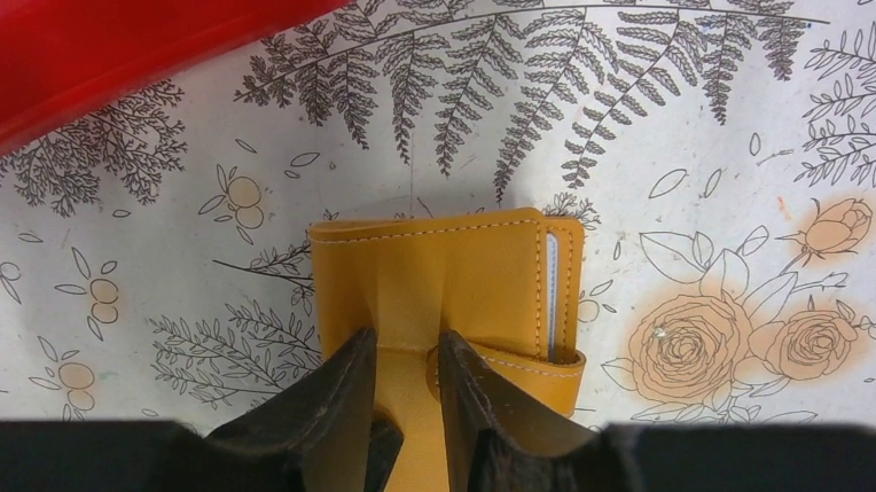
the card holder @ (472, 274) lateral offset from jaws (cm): right 2
